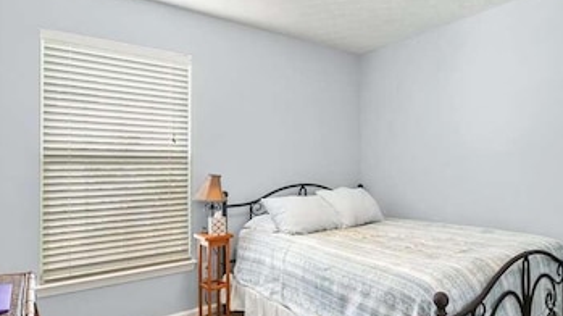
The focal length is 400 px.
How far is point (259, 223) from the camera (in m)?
3.443
